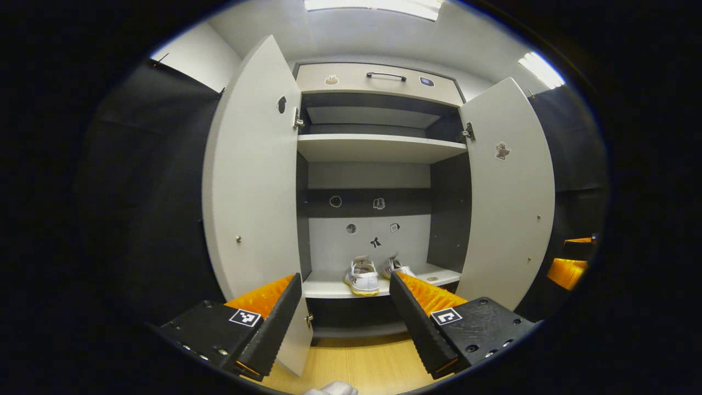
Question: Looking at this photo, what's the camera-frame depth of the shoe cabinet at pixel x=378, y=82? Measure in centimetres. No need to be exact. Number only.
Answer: 35

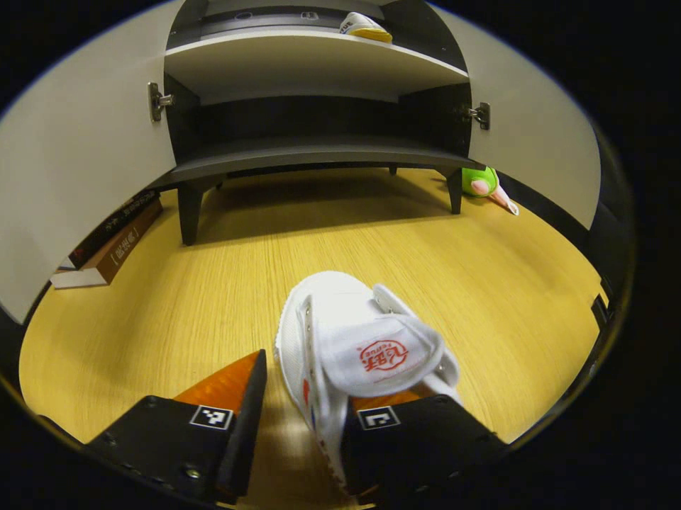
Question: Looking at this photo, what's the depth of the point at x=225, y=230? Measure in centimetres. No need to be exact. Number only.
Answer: 29

